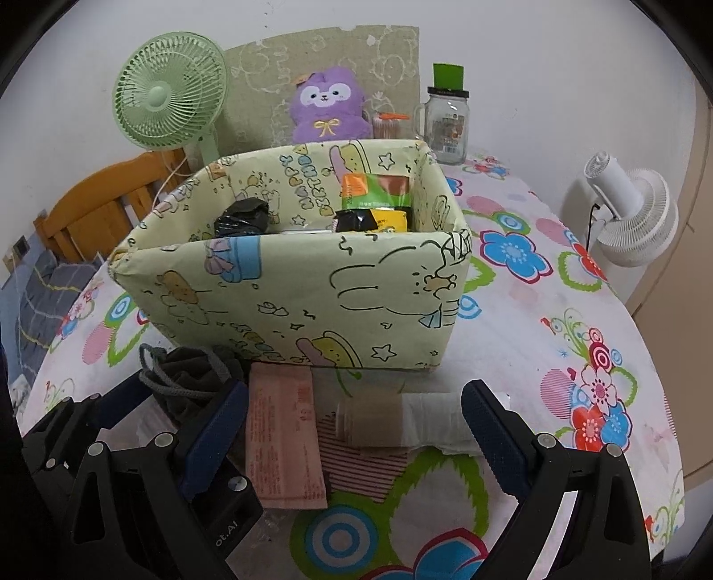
Q1. How far is the glossy flower-print cloth at pixel (512, 311) from me, looking through this camera in metres?
A1. approximately 0.191 meters

Q2. Distance of the spot at pixel (257, 340) from camera < 0.3 meters?
A2. yes

Q3. distance from the glossy flower-print cloth at pixel (512, 311) to the flat pink printed packet at pixel (285, 442) in metres?
A3. approximately 0.185 meters

Q4. So how far is the spot at pixel (421, 406) from the spot at pixel (358, 427) in metres?
A4. approximately 0.034 meters

